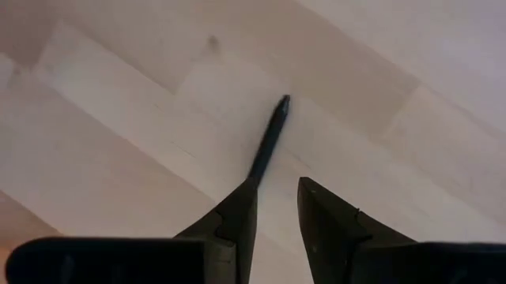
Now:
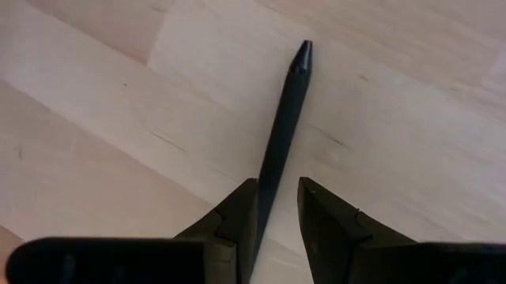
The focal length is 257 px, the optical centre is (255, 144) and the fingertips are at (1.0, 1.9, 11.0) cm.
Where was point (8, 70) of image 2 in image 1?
[61, 82]
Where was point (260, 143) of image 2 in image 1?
[248, 156]
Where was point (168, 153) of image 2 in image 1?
[183, 159]
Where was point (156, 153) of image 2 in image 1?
[173, 158]
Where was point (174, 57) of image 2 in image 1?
[195, 92]
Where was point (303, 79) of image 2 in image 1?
[282, 117]
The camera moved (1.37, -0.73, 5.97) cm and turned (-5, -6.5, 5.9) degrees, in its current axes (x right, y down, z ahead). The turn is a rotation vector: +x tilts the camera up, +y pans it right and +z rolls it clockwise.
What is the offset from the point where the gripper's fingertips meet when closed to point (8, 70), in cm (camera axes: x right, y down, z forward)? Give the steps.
In image 1: (61, 82)
Lens distortion: small
Corrected for the turn = (61, 82) rotated by (5, 6.5, -5.9) degrees = (94, 81)
Parallax in x = 94 - 8 = 86 px
Pixels from centre = 94 - 255 = -161 px
Depth = (focal length · move right - pixels from centre · move ahead) / parallax = (257 · 1.37 - (-161) · 5.97) / 86 = (352.09 - (-961.17)) / 86 = 1313.26 / 86 = 15.3 cm
Right of the camera ≈ -14.9 cm
Down from the camera ≈ -4.4 cm
From the fingertips = (right, down, depth) - fingertips = (-14.9, -4.4, 15.3) - (1.0, 1.9, 11.0) = (-15.9, -6.3, 4.3) cm
Between the fingers? no
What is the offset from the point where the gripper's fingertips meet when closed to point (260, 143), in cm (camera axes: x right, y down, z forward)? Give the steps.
In image 1: (248, 156)
Lens distortion: small
Corrected for the turn = (248, 156) rotated by (5, 6.5, -5.9) degrees = (277, 133)
Parallax in x = 277 - 260 = 17 px
Pixels from centre = 277 - 255 = 22 px
Depth = (focal length · move right - pixels from centre · move ahead) / parallax = (257 · 1.37 - 22 · 5.97) / 17 = (352.09 - 131.34) / 17 = 220.75 / 17 = 13.0 cm
Right of the camera = (x - centre x) · depth / focal length = (260 - 255) · 13.0 / 257 = 0.3 cm
Down from the camera = (y - centre y) · depth / focal length = (143 - 144) · 13.0 / 257 = -0.1 cm
From the fingertips = (right, down, depth) - fingertips = (0.3, -0.1, 13.0) - (1.0, 1.9, 11.0) = (-0.7, -2.0, 2.0) cm
Between the fingers? no
